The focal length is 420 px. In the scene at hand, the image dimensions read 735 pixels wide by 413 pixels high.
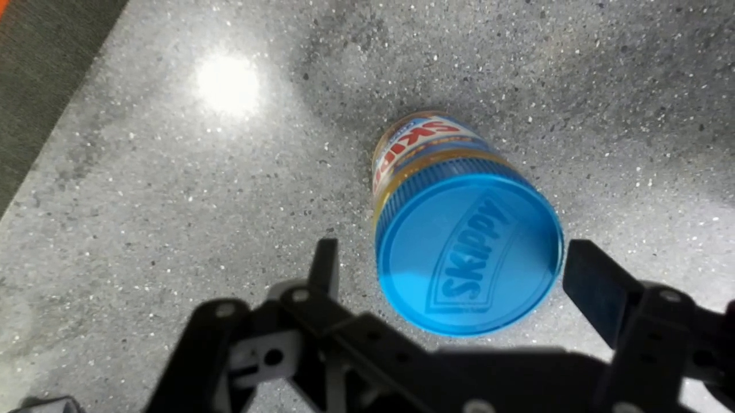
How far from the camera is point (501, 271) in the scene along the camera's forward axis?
160 millimetres

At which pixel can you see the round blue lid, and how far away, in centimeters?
(459,258), 15.8 centimeters

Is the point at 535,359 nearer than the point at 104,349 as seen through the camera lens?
Yes

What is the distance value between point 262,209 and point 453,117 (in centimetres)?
14.2

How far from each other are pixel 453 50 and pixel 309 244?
0.160 metres

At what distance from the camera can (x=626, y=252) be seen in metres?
0.308

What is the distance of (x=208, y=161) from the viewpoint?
277 millimetres

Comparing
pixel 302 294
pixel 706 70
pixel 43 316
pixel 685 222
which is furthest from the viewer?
pixel 43 316

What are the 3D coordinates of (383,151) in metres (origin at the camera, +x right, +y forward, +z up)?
(0.007, 0.233, 0.031)

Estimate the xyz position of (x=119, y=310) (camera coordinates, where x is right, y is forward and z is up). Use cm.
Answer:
(-19.2, 32.2, -7.9)

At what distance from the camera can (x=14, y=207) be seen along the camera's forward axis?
0.289 metres

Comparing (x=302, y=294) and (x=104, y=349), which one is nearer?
(x=302, y=294)

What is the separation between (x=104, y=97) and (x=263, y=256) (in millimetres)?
143

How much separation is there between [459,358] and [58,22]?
1.423m

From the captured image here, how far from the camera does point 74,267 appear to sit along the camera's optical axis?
307 millimetres

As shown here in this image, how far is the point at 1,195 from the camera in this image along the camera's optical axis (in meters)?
1.297

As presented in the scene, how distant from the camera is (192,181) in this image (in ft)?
0.927

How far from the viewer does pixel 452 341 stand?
0.337 meters
